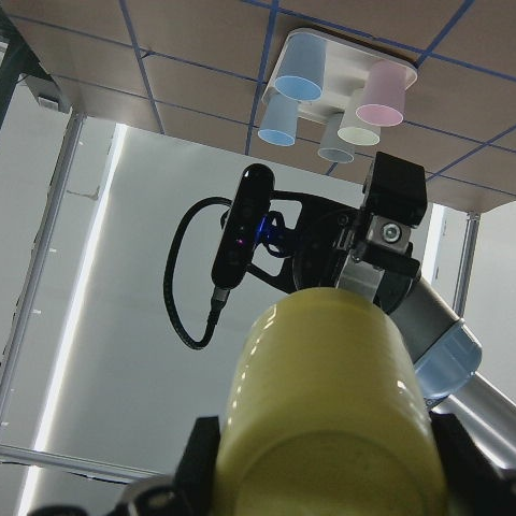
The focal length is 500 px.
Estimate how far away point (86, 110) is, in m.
1.36
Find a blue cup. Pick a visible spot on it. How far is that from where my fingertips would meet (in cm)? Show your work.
Where the fingertips would meet: pixel (324, 438), depth ≈ 16.0 cm
Blue cup: pixel (299, 81), depth ≈ 78.5 cm
Forward = object depth - fingertip depth = 78.5 - 16.0 = 62.5 cm
Right of the fingertips ≈ 0.6 cm
Down from the fingertips ≈ -33.5 cm
Total distance = √(forward² + right² + down²) = √(62.5² + 0.6² + (-33.5)²) = 70.9 cm
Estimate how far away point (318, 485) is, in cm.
11.9
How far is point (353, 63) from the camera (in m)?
0.83
